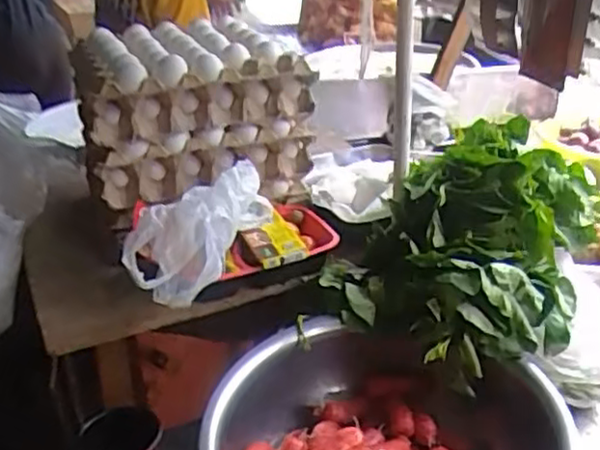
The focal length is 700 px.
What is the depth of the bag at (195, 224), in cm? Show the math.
Edges: (136, 284), (258, 174)
True size ≈ 20.5 cm
Apparent size = sqrt((258 - 136)^2 + (284 - 174)^2) = 164 px
Distance = focal length * true size / apparent size = 700 * 20.5 / 164 = 87.5 cm
